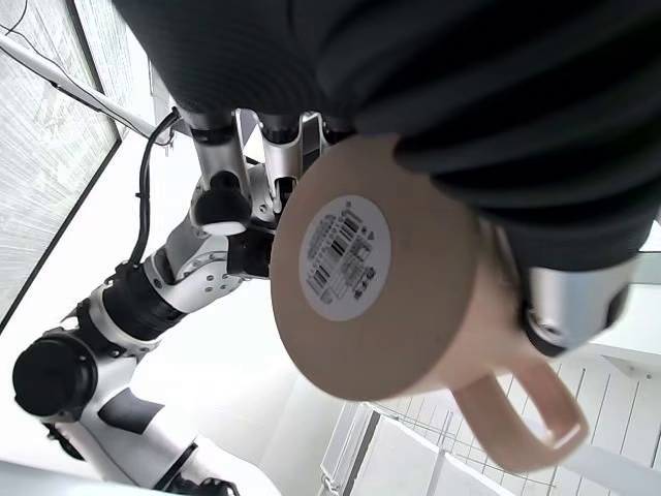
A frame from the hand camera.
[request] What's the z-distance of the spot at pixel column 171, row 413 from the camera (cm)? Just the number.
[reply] 36
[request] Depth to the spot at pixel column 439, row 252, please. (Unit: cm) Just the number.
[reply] 8
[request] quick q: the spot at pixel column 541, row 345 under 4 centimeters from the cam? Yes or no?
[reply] no
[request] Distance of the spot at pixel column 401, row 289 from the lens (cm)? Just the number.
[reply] 9
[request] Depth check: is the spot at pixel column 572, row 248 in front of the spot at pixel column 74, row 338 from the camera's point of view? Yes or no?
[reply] yes
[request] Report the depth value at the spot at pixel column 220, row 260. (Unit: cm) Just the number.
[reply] 28
